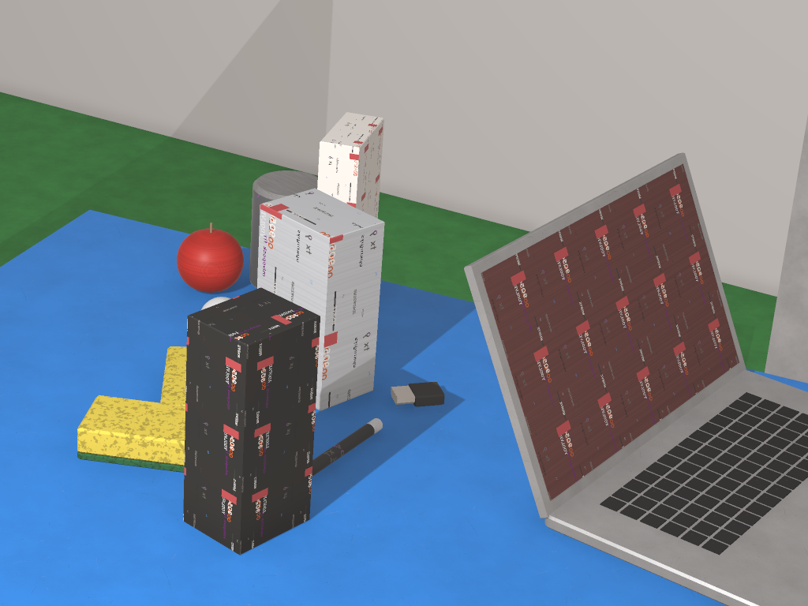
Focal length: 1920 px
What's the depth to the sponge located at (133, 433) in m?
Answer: about 1.60 m
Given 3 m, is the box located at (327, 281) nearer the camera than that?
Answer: yes
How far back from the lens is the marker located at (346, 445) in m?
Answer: about 1.65 m
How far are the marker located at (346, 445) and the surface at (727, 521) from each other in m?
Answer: about 0.33 m
